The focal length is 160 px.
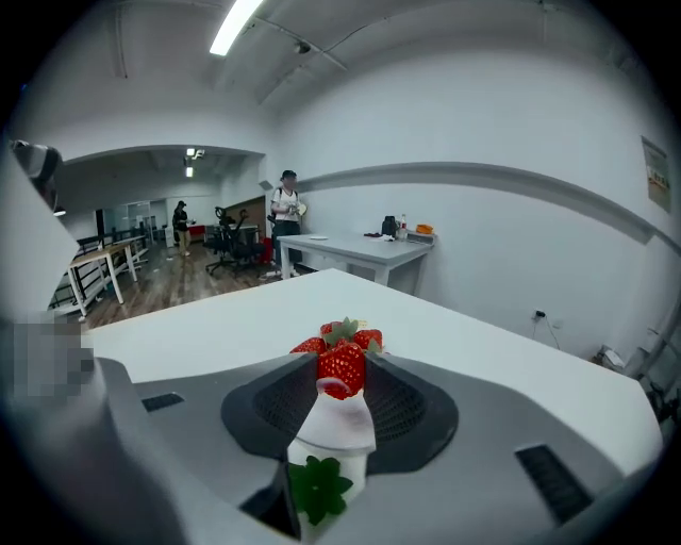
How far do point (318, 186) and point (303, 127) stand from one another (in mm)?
1008

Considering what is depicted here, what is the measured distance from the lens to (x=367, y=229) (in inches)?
71.64

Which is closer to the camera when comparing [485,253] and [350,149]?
[485,253]

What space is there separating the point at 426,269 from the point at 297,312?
1510 mm

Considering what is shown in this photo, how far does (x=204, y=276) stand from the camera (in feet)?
7.293

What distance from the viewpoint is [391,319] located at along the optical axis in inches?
10.31

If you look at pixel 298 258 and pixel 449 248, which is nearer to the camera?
pixel 449 248

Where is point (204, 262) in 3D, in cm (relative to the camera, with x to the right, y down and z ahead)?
(-293.8, -21.9, 286.1)

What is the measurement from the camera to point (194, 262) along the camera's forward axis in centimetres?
282.7

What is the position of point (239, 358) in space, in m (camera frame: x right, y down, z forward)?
(-0.124, 0.105, 0.164)

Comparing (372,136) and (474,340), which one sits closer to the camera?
(474,340)

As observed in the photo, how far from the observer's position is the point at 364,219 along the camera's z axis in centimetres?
181.7

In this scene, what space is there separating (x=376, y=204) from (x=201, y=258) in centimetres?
402.5

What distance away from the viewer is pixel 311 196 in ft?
7.533

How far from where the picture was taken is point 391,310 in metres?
0.289

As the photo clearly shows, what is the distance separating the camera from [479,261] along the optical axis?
113.6 centimetres

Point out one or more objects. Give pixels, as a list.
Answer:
- green leaf (316, 486)
- plate (334, 420)

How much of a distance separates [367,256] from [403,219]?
798mm
